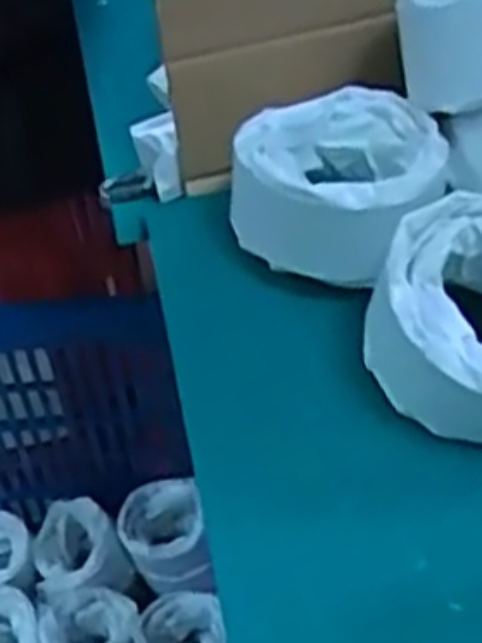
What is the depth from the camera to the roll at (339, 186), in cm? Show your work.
Edges: (230, 186), (446, 186)
Physical span across the view ≈ 9.8 cm
Span in pixels = 446 - 230 = 216 px
Focal length ≈ 1090 px
Depth = focal length × physical span / span in pixels = 1090 × 9.8 / 216 = 49.5 cm
